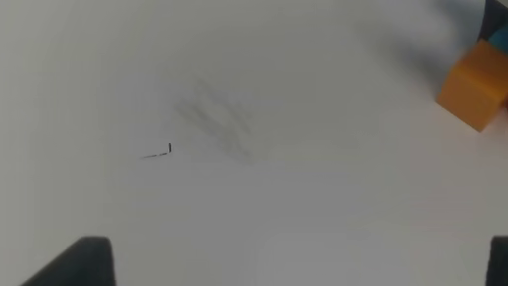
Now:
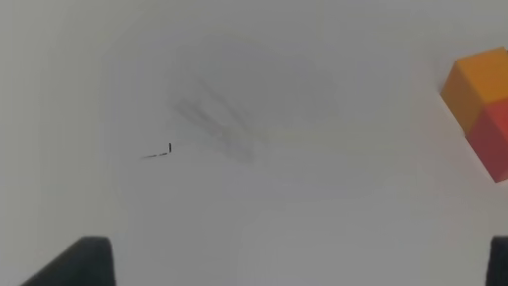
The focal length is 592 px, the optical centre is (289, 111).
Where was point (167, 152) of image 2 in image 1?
[167, 152]
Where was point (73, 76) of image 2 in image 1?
[72, 76]
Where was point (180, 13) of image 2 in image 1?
[179, 12]
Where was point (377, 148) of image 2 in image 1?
[377, 148]
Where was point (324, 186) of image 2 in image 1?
[324, 186]
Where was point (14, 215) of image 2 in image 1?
[12, 216]
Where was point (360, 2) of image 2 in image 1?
[360, 1]
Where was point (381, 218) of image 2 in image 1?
[381, 219]
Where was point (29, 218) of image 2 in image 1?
[28, 219]
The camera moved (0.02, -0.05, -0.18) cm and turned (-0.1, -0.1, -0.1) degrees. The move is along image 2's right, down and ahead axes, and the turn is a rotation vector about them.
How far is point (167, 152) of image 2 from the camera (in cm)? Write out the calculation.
Match in image 1: (167, 152)
Lens distortion: small
Corrected for the turn = (167, 152) rotated by (0.1, 0.1, 0.1) degrees = (168, 151)
Shift in x = 168 - 167 = 1 px, too small to triangulate
Estimated depth ≈ 38.7 cm
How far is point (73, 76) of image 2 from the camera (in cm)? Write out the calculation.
Match in image 1: (72, 76)
Lens distortion: small
Corrected for the turn = (72, 76) rotated by (0.1, 0.1, 0.1) degrees = (73, 75)
Shift in y = 75 - 76 = -1 px, too small to triangulate
Estimated depth ≈ 41.6 cm
